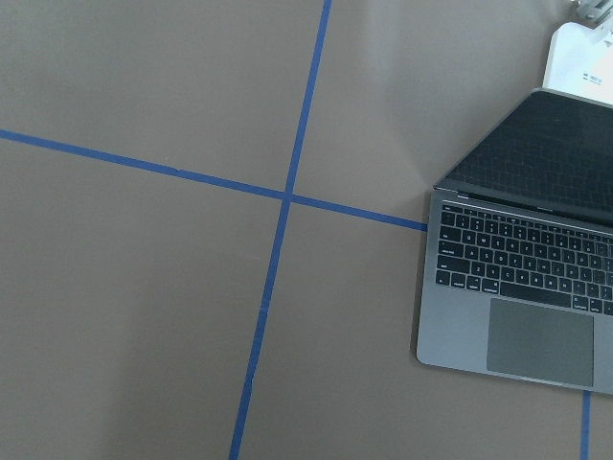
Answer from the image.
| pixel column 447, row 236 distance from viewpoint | 54.0 cm |
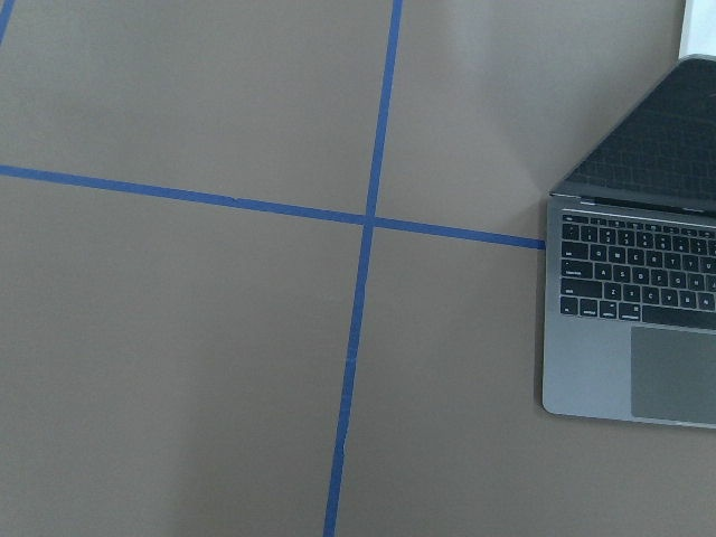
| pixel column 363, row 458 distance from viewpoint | 46.6 cm |
